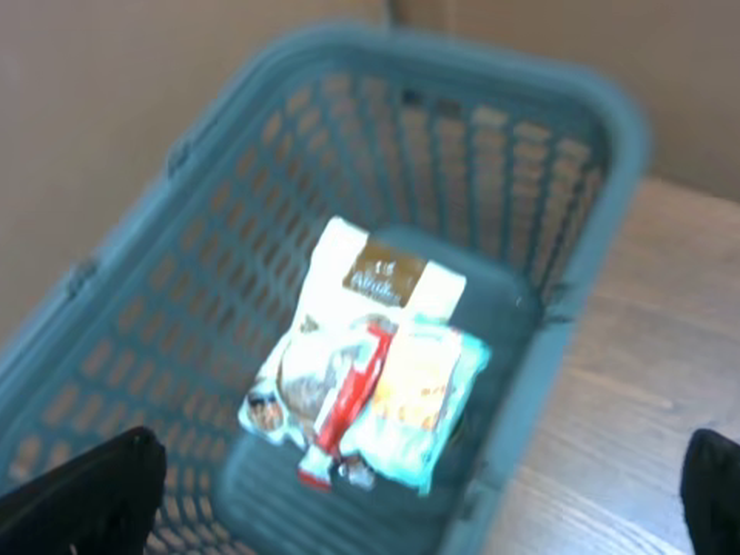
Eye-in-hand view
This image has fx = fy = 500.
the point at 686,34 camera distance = 0.431 m
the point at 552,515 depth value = 0.451 m
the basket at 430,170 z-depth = 0.464 m
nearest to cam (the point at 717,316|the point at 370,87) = The point at 370,87
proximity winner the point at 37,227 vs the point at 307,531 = The point at 37,227
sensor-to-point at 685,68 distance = 0.458 m
